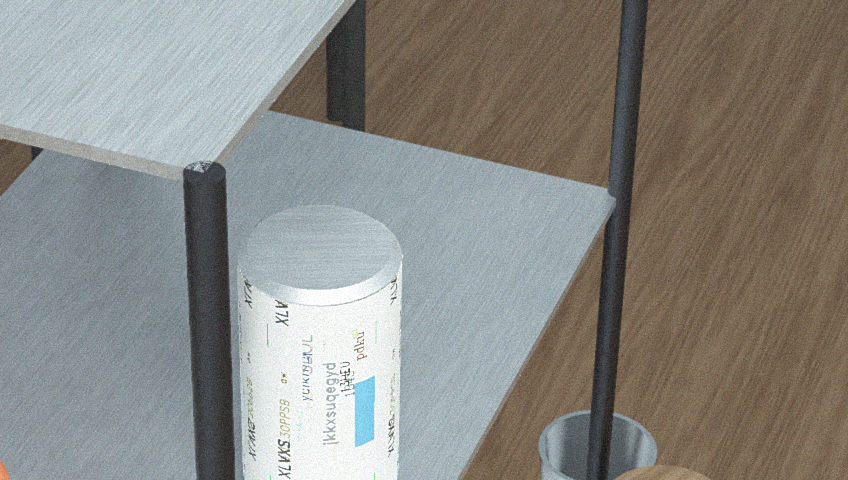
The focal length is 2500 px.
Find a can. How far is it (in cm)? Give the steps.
Location: (320, 346)
Opposite edges: (239, 342), (400, 342)
Span in the image = 400 - 239 = 161 px
Actual span: about 6.5 cm
Depth = focal length * actual span / span in the image = 2500 * 6.5 / 161 = 100.9 cm
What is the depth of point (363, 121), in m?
3.058
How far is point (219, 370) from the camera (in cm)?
75.0
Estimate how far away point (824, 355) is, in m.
3.100
